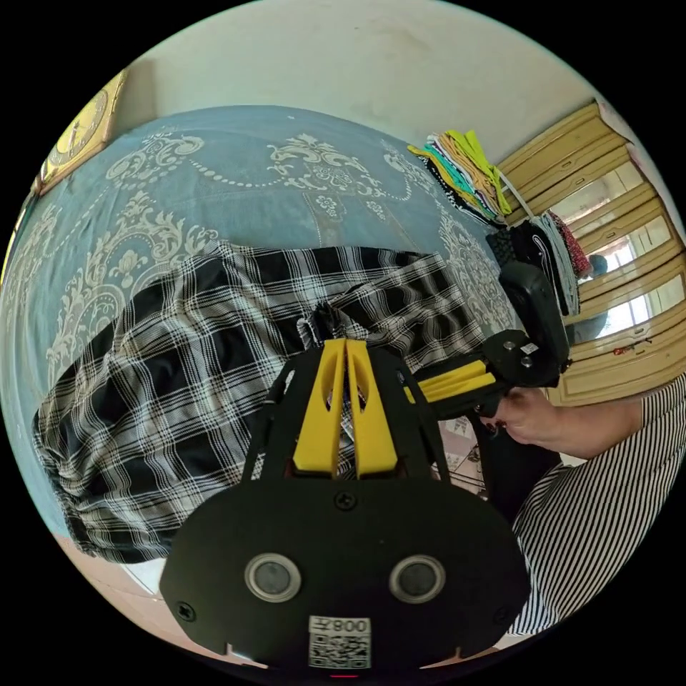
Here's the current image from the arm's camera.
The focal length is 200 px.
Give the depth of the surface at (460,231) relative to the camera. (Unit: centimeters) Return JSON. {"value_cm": 75.6}
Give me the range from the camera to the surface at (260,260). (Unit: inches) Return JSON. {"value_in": 12.3}
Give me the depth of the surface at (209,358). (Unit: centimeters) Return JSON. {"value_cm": 25.2}
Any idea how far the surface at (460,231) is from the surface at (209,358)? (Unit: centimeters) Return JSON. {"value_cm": 105.7}
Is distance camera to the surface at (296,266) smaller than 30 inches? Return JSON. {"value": true}
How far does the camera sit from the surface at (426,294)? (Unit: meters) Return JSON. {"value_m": 0.481}
